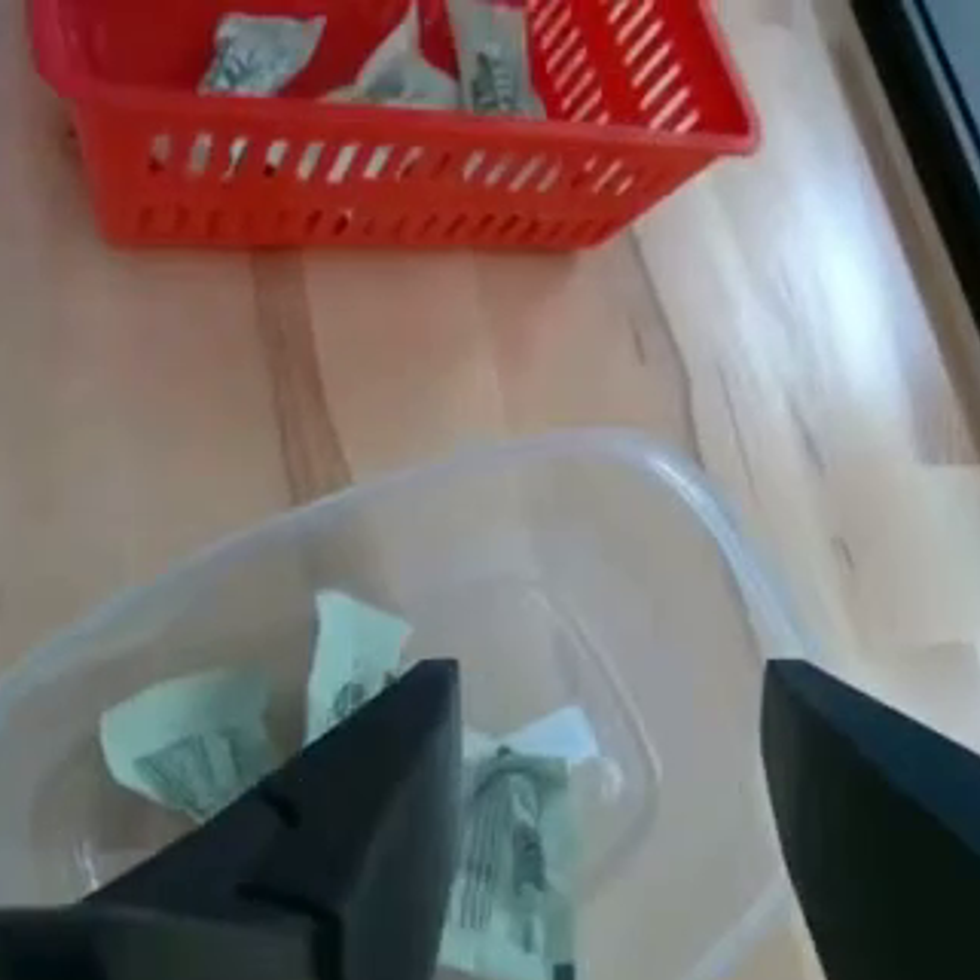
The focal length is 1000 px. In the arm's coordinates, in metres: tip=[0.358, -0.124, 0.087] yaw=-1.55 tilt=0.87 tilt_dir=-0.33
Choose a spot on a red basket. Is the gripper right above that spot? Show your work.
Red basket: pixel (218, 169)
Where the gripper would land: (399, 845)
Gap right in the image ~ -0.053 m
Gap up in the image ~ 0.116 m
Image right, in the arm's axes = (cos(yaw), sin(yaw)) = (cos(-1.55), sin(-1.55)) = (0.021, -1.000)
Image up, in the arm's axes = (-sin(yaw), cos(yaw)) = (1.000, 0.021)
Move = gap right * image right + gap up * image up = -0.053 * (0.021, -1.000) + 0.116 * (1.000, 0.021) = (0.115, 0.055) m
Target = tip + move = (0.358, -0.124) + (0.115, 0.055) = (0.473, -0.069) m
Distance to move = sqrt(0.115**2 + 0.055**2) = 0.127 m
Lined up (within 0.02 m)? 0.127 >= 0.02, so no
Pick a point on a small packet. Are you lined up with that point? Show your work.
Small packet: pixel (245, 65)
Where the gripper would land: (399, 845)
Gap right in the image ~ -0.052 m
Gap up in the image ~ 0.166 m
Image right, in the arm's axes = (cos(yaw), sin(yaw)) = (cos(-1.55), sin(-1.55)) = (0.021, -1.000)
Image up, in the arm's axes = (-sin(yaw), cos(yaw)) = (1.000, 0.021)
Move = gap right * image right + gap up * image up = -0.052 * (0.021, -1.000) + 0.166 * (1.000, 0.021) = (0.165, 0.055) m
Target = tip + move = (0.358, -0.124) + (0.165, 0.055) = (0.523, -0.069) m
Distance to move = sqrt(0.165**2 + 0.055**2) = 0.174 m
Lined up (within 0.02 m)? 0.174 >= 0.02, so no
